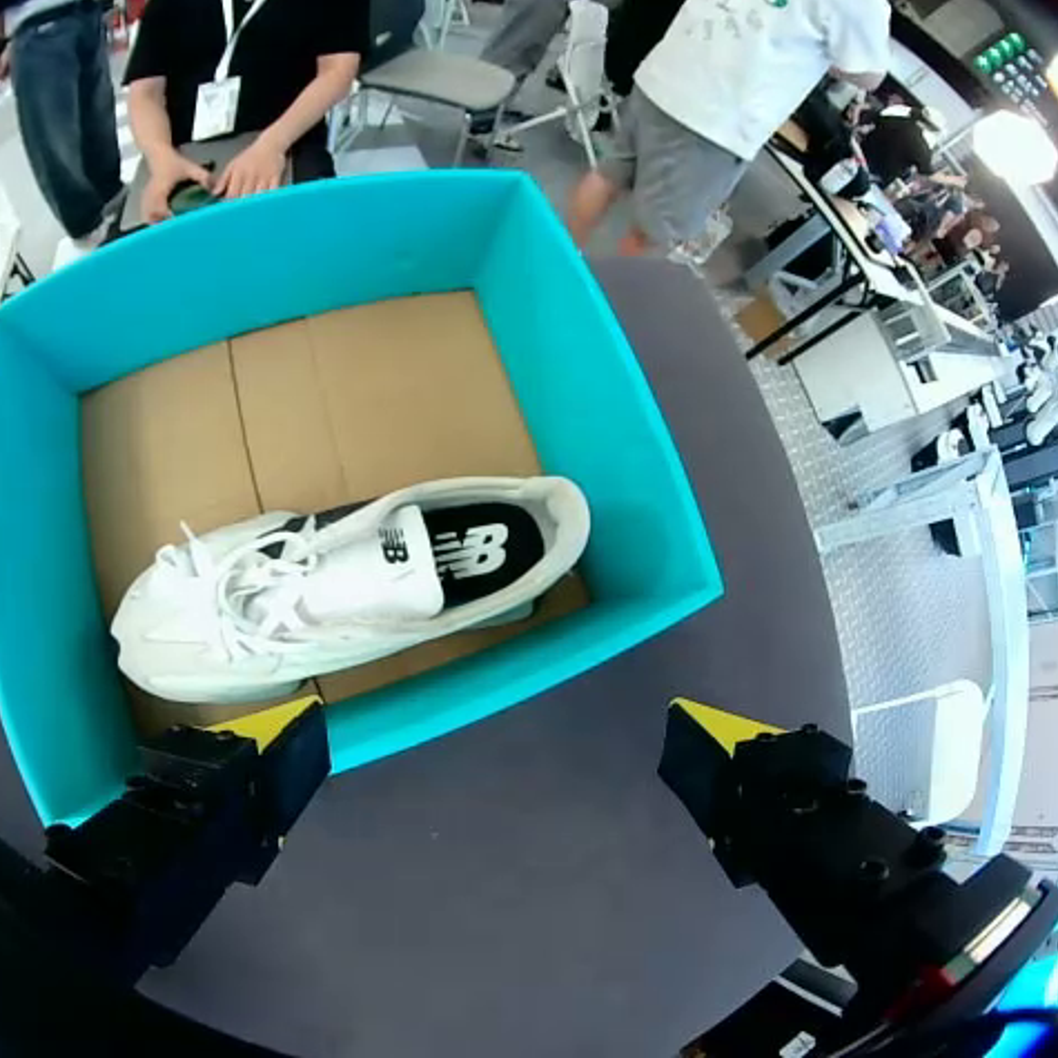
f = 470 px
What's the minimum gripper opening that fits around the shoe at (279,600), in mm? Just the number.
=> 76
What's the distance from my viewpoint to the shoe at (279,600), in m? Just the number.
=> 0.207
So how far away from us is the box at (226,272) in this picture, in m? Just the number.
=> 0.234
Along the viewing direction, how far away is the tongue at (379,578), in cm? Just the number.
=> 21.1
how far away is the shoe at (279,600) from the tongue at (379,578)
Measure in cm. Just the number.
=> 5.2
